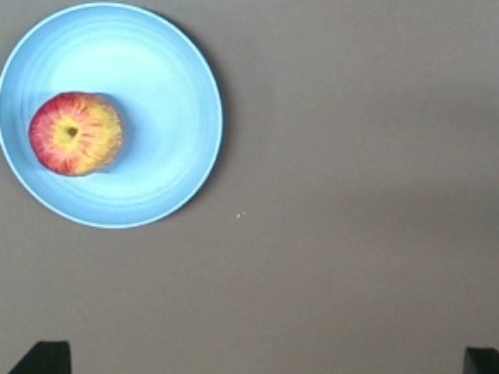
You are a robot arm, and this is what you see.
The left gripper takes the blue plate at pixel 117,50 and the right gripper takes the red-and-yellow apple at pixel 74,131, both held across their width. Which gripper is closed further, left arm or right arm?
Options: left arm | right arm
right arm
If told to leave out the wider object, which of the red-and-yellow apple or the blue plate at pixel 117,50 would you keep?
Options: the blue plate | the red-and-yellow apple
the red-and-yellow apple
